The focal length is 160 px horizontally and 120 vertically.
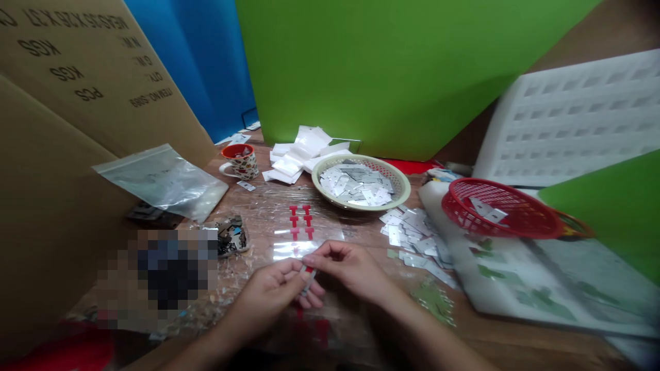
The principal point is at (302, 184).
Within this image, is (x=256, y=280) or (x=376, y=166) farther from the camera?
(x=376, y=166)

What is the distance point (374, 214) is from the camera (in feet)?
1.357

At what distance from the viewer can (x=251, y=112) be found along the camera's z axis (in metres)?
0.699

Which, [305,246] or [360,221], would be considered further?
[360,221]

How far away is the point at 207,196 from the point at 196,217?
70mm

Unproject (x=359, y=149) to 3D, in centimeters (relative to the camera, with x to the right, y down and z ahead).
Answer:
(19.8, -16.2, 56.5)

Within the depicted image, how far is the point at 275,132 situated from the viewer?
550 mm

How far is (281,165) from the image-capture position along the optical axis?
493 mm

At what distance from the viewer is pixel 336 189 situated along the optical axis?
1.316 feet

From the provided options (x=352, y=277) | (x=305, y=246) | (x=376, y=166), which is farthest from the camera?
(x=376, y=166)

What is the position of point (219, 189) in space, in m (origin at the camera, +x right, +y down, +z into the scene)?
(-0.223, 0.018, 0.438)

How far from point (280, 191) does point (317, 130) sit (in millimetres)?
284

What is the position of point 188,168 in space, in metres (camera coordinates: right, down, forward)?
(-0.287, -0.052, 0.410)

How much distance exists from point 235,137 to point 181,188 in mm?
401

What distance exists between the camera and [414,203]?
1.471ft

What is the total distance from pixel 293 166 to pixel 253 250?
0.312 meters

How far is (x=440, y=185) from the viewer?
1.395ft

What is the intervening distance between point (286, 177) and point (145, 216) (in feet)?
1.070

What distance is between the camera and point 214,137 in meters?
0.619

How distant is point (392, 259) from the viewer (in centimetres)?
33.4

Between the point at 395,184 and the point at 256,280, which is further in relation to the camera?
the point at 395,184

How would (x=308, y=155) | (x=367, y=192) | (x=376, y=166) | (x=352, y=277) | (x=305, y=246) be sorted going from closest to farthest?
(x=352, y=277), (x=305, y=246), (x=367, y=192), (x=376, y=166), (x=308, y=155)

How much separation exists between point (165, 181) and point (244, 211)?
0.191 m
